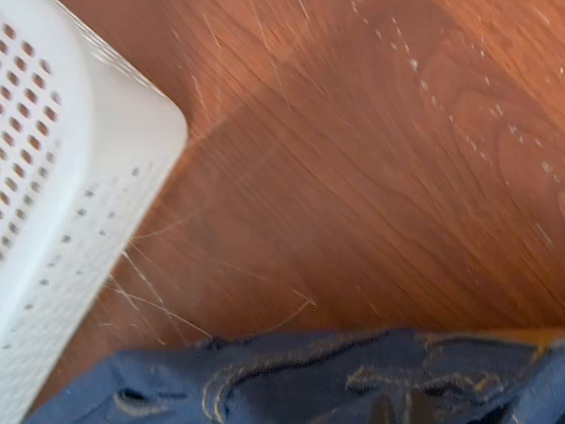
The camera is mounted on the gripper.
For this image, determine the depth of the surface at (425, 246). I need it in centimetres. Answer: around 21.5 cm
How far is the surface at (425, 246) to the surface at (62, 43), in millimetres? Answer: around 159 mm
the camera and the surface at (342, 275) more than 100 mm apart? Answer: yes
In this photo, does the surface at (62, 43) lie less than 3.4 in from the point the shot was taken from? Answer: no
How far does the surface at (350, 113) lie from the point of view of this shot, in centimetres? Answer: around 22.4 cm
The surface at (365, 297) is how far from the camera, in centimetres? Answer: around 23.2 cm
